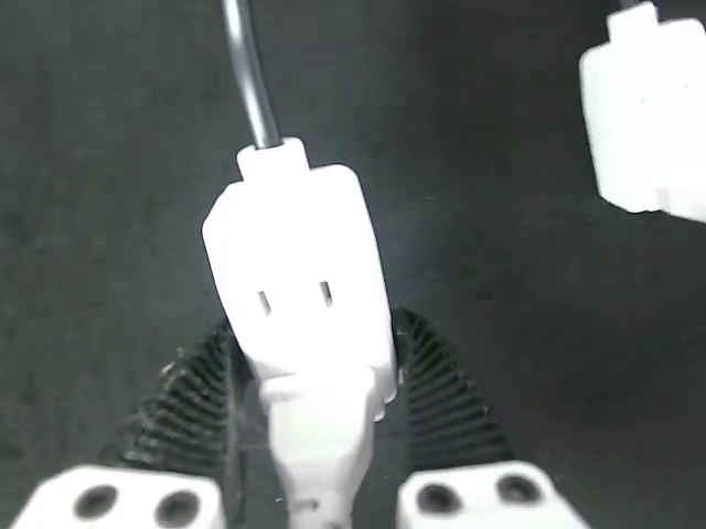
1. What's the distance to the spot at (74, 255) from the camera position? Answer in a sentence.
Measured from the camera, the spot at (74, 255) is 17.5 cm away.
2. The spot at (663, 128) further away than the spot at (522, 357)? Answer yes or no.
No.
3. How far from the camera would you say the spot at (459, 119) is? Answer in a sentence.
From where the picture was taken, the spot at (459, 119) is about 15.9 cm away.
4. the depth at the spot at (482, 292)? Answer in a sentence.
The spot at (482, 292) lies at roughly 17.8 cm from the camera.
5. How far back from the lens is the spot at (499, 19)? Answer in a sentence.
The range from the camera to the spot at (499, 19) is 14.9 cm.
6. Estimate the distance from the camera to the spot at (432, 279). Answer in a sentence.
In this image, the depth of the spot at (432, 279) is roughly 17.7 cm.
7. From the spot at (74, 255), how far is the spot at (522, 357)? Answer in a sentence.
From the spot at (74, 255) to the spot at (522, 357) it is 16.5 cm.
